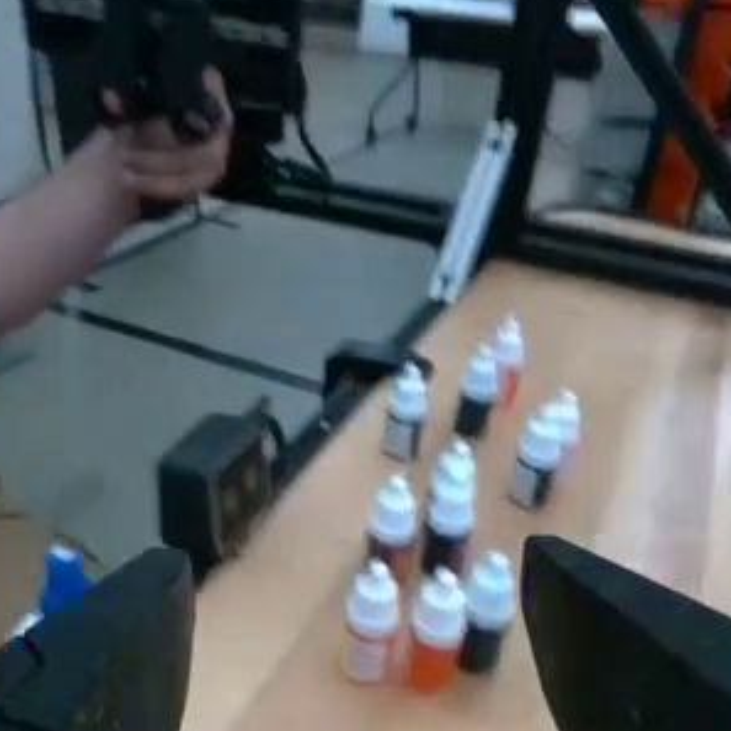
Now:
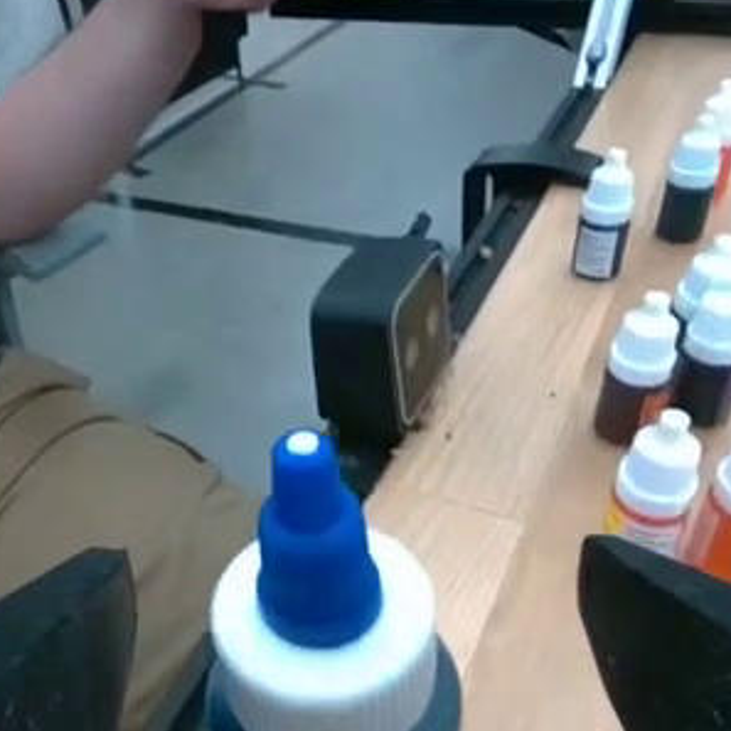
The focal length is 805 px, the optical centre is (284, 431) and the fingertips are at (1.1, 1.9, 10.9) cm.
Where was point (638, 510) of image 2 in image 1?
[359, 632]
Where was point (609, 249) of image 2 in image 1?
[405, 438]
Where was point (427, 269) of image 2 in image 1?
[251, 442]
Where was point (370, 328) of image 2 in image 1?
[198, 481]
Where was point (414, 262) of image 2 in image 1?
[243, 436]
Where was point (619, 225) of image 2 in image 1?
[412, 421]
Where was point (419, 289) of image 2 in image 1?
[243, 456]
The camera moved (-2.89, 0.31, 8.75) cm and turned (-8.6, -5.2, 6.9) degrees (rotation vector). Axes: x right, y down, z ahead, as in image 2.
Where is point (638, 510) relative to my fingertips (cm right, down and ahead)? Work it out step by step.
In image 1: (359, 632)
Lens distortion: small
Corrected for the turn = (359, 632) rotated by (8.6, 5.2, -6.9) degrees = (447, 495)
Parallax in x = 447 - 638 = -191 px
Pixels from centre = 447 - 284 = 163 px
Depth = (focal length × move right - pixels from centre × move ahead) / parallax = (805 × (-2.89) - 163 × 8.75) / (-191) = (-2326.45 - 1426.25) / (-191) = -3752.7 / (-191) = 19.6 cm
Right of the camera = (x - centre x) × depth / focal length = (638 - 284) × 19.6 / 805 = 8.6 cm
Down from the camera = (y - centre y) × depth / focal length = (510 - 431) × 19.6 / 805 = 1.9 cm
From the fingertips = (right, down, depth) - fingertips = (8.6, 1.9, 19.6) - (1.1, 1.9, 10.9) = (7.5, 0.0, 8.7) cm
Would the fingertips close on that exact spot? no
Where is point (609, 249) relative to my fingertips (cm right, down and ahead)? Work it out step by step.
In image 1: (405, 438)
Lens distortion: small
Corrected for the turn = (405, 438) rotated by (8.6, 5.2, -6.9) degrees = (475, 296)
Parallax in x = 475 - 609 = -134 px
Pixels from centre = 475 - 284 = 191 px
Depth = (focal length × move right - pixels from centre × move ahead) / parallax = (805 × (-2.89) - 191 × 8.75) / (-134) = (-2326.45 - 1671.25) / (-134) = -3997.7 / (-134) = 29.8 cm
Right of the camera = (x - centre x) × depth / focal length = (609 - 284) × 29.8 / 805 = 12.0 cm
Down from the camera = (y - centre y) × depth / focal length = (249 - 431) × 29.8 / 805 = -6.7 cm
From the fingertips = (right, down, depth) - fingertips = (12.0, -6.7, 29.8) - (1.1, 1.9, 10.9) = (10.9, -8.6, 18.9) cm
Would the fingertips close on that exact spot? no
